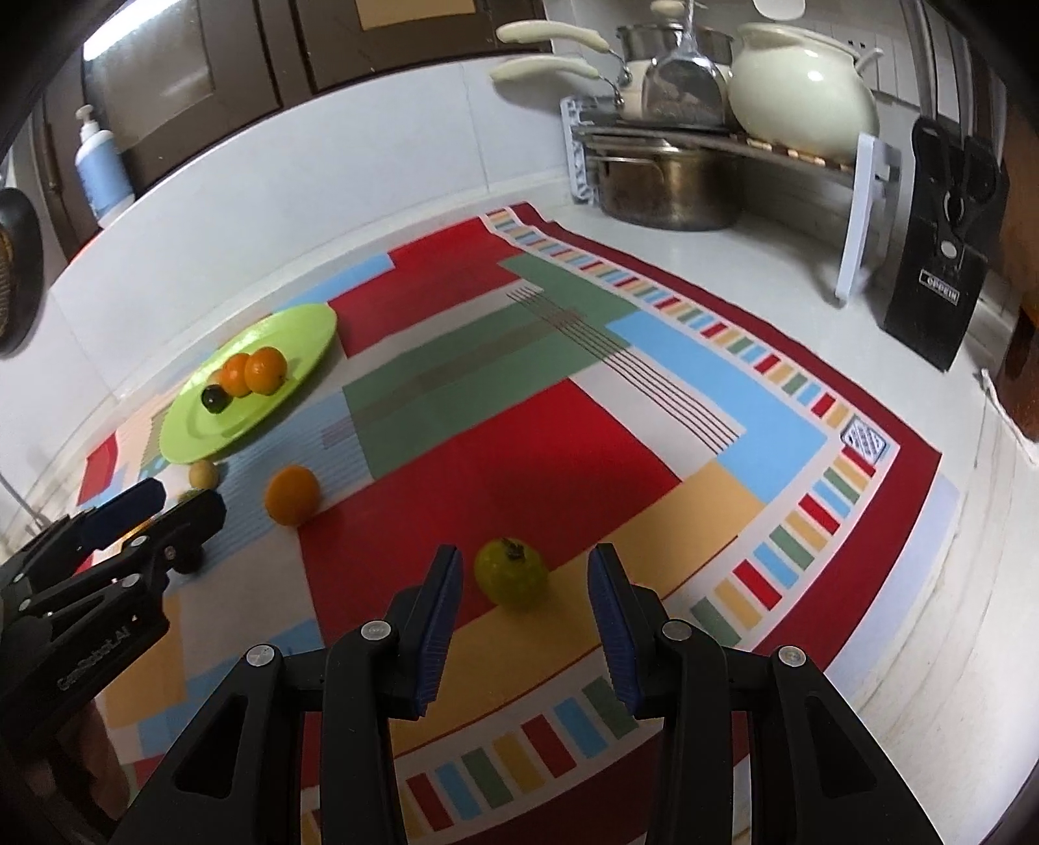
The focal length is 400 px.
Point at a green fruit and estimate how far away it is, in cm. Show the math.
Position in the image: (510, 573)
Edges: (474, 573), (547, 573)
Size in the image = 547 - 474 = 73 px
True size ~ 2.9 cm
Depth = focal length * true size / size in the image = 400 * 2.9 / 73 = 15.9 cm
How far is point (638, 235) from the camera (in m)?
0.401
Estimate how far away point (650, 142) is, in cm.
32.5
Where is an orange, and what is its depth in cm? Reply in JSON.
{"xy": [265, 371], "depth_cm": 26.9}
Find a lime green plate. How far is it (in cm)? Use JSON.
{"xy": [304, 329], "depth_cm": 34.3}
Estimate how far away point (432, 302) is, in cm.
34.8
